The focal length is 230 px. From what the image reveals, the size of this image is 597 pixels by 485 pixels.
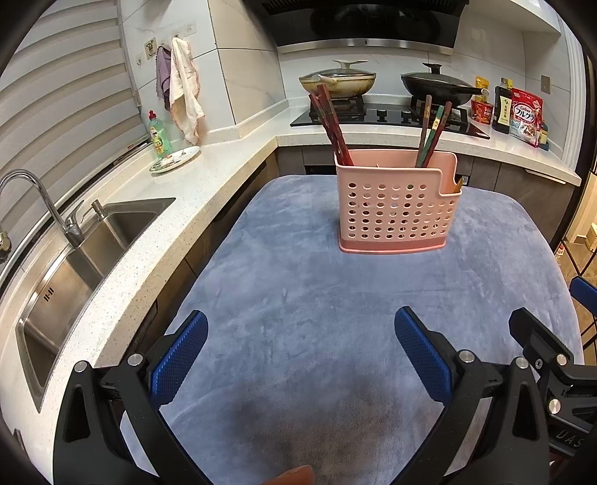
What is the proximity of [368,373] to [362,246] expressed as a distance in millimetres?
192

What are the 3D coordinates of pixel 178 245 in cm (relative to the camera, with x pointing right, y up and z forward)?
(-21.1, -0.5, 36.2)

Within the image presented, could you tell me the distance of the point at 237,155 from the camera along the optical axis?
61.6cm

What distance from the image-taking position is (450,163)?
0.281m

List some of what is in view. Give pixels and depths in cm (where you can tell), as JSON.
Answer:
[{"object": "plate", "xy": [175, 159], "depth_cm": 71.3}, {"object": "pink perforated utensil holder", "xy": [395, 209], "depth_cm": 29.0}, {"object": "steel sink", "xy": [74, 269]}, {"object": "blue-grey cloth", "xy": [298, 298], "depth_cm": 30.7}, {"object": "white counter", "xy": [156, 239], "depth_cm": 36.4}]

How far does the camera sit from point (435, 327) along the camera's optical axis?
24.0 cm

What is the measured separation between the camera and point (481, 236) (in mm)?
334

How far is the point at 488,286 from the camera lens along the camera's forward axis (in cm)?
26.0

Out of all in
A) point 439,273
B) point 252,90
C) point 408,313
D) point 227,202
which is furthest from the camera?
point 252,90

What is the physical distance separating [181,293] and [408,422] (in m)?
0.408

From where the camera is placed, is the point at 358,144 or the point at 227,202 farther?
the point at 358,144

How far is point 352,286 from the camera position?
0.310 m

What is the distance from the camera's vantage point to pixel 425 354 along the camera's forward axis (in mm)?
75

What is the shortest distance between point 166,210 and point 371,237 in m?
0.418

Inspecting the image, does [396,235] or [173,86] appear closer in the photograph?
[396,235]

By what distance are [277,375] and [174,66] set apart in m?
0.924

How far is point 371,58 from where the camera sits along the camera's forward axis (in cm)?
84.5

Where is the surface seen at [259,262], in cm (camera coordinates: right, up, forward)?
(-6.4, -3.2, 36.7)
